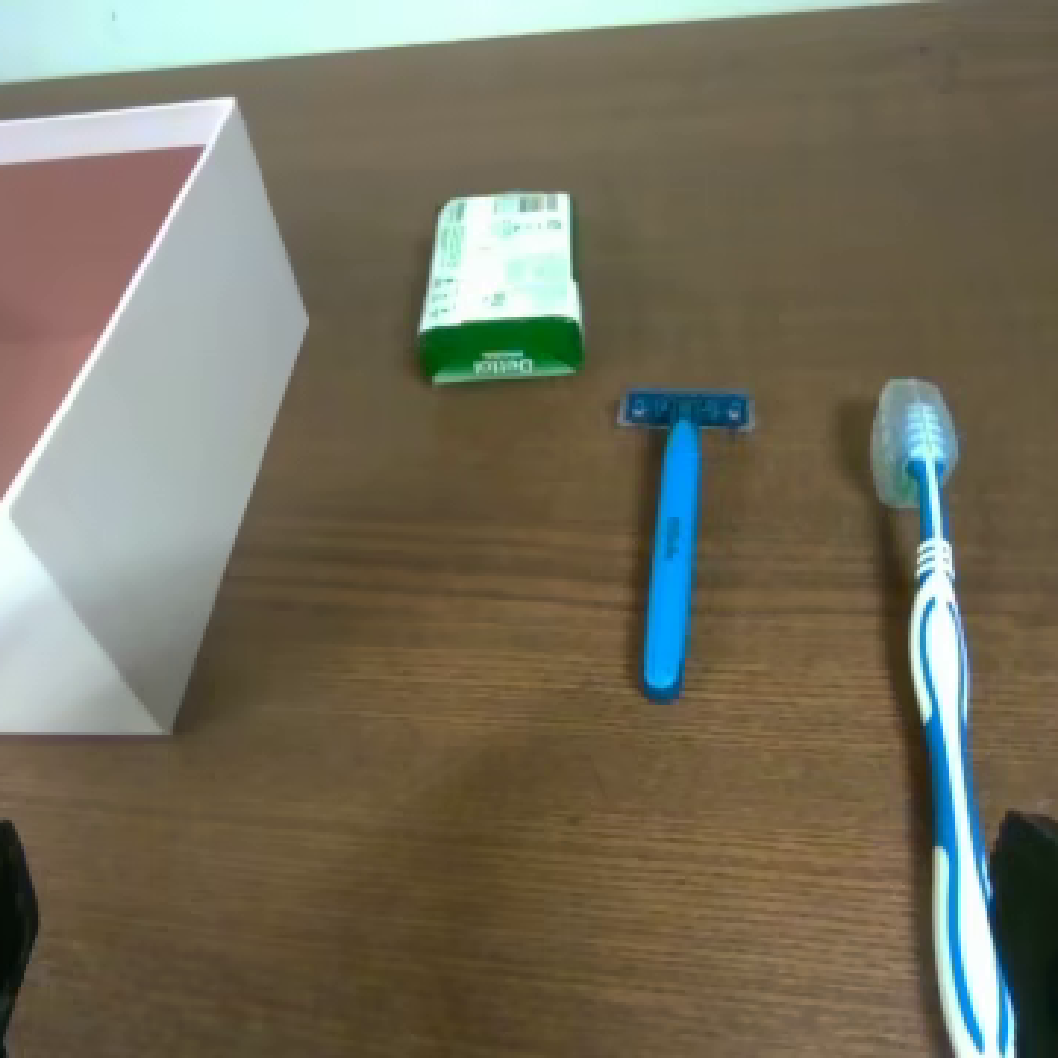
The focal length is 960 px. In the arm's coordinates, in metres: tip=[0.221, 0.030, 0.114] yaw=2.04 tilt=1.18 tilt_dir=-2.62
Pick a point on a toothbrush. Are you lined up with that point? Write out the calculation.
Toothbrush: at (938, 706)
Where the gripper would land, going straight down: below the picture
Gap right in the picture ~ 0.092 m
Gap up in the picture ~ 0.084 m
Picture right, in the arm's axes = (cos(yaw), sin(yaw)) = (cos(2.04), sin(2.04)) = (-0.452, 0.892)
Picture up, in the arm's axes = (-sin(yaw), cos(yaw)) = (-0.892, -0.452)
Move = gap right * picture right + gap up * picture up = 0.092 * (-0.452, 0.892) + 0.084 * (-0.892, -0.452) = (-0.117, 0.044) m
Target = tip + move = (0.221, 0.030) + (-0.117, 0.044) = (0.104, 0.074) m
Length of the move = sqrt((-0.117)**2 + 0.044**2) = 0.125 m
Lined up (within 0.02 m)? 0.125 >= 0.02, so no
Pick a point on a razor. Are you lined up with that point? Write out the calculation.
Razor: at (671, 559)
Where the gripper would land, going straight down: below the picture
Gap right in the picture ~ 0.035 m
Gap up in the picture ~ 0.134 m
Picture right, in the arm's axes = (cos(yaw), sin(yaw)) = (cos(2.04), sin(2.04)) = (-0.452, 0.892)
Picture up, in the arm's axes = (-sin(yaw), cos(yaw)) = (-0.892, -0.452)
Move = gap right * picture right + gap up * picture up = 0.035 * (-0.452, 0.892) + 0.134 * (-0.892, -0.452) = (-0.135, -0.029) m
Target = tip + move = (0.221, 0.030) + (-0.135, -0.029) = (0.086, 0.001) m
Length of the move = sqrt((-0.135)**2 + (-0.029)**2) = 0.138 m
Lined up (within 0.02 m)? 0.138 >= 0.02, so no
